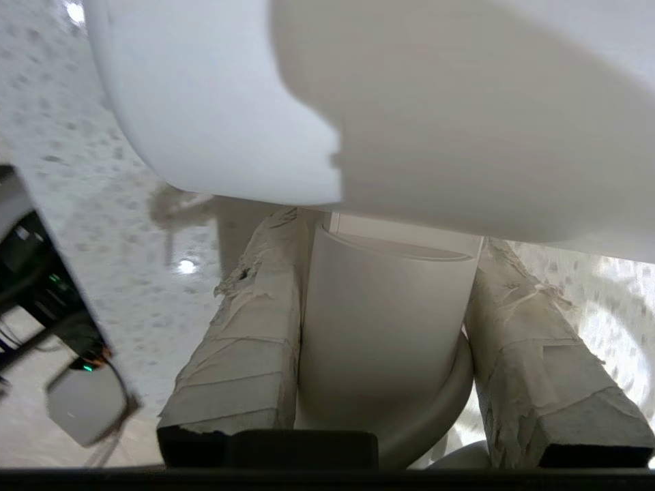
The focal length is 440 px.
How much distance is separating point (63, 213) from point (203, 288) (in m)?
0.06

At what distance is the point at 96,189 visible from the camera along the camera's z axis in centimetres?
15.8

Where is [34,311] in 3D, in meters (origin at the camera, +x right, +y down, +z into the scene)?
(-0.565, 0.128, 0.870)

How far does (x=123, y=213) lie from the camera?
0.16 metres

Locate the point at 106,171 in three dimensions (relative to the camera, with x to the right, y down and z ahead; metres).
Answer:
(-0.077, -0.026, 0.156)

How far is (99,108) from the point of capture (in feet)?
0.48

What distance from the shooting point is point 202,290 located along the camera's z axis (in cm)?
17.0

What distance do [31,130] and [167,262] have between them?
2.44 inches

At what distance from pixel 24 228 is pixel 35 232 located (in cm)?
2.0

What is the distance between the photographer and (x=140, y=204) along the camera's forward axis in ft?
0.52

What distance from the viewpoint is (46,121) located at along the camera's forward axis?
5.94 inches

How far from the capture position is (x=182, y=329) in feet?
0.58

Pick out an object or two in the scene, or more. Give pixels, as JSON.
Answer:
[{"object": "straight handle", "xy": [381, 326]}]

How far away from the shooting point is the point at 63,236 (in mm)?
164

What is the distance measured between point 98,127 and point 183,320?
7.6cm
